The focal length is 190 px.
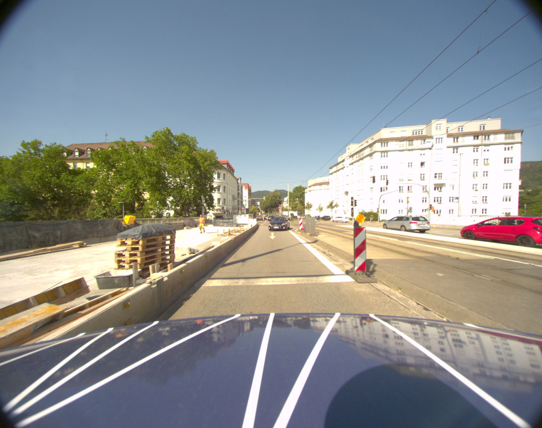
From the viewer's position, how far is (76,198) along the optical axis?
36.0 m

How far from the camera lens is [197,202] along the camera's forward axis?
33.0 meters

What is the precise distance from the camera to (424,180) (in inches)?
1799

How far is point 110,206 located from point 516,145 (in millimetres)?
81986

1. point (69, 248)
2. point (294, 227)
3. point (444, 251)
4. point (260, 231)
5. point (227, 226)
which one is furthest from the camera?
point (227, 226)

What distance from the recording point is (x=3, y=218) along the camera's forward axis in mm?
33159

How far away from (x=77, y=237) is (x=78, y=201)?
34239 mm

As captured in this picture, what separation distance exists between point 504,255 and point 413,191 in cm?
4740

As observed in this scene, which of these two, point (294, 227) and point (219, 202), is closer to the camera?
point (294, 227)

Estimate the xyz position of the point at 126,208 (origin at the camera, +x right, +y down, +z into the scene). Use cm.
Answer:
(-2344, -82, 3147)

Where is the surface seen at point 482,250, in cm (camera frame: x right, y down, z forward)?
(866, 150, 782)

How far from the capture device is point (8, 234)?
8.31 m

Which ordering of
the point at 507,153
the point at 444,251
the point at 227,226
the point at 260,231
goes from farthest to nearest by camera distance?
the point at 507,153, the point at 227,226, the point at 260,231, the point at 444,251

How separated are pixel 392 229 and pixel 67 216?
50.1m

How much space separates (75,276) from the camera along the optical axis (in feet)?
19.6

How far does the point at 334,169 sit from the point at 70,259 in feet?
246

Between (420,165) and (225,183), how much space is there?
48.6 m

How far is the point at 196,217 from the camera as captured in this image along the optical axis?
1307 inches

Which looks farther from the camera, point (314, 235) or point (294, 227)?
point (294, 227)

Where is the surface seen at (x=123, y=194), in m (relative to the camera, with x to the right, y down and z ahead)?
(-23.98, -3.15, 31.76)

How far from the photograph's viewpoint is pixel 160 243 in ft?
19.2

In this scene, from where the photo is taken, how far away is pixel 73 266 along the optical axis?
274 inches

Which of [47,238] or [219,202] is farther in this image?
[219,202]
